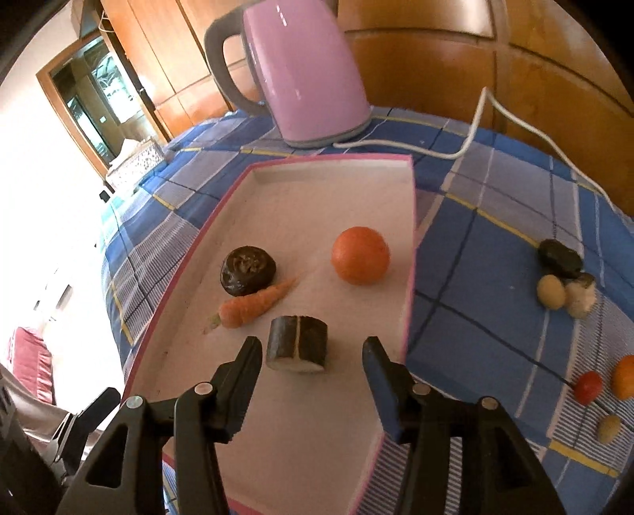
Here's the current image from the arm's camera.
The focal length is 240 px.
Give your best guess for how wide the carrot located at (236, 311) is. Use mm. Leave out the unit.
18
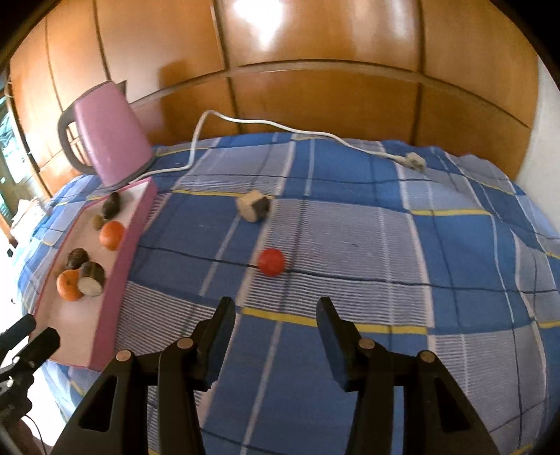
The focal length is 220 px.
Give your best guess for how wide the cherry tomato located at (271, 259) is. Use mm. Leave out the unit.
24
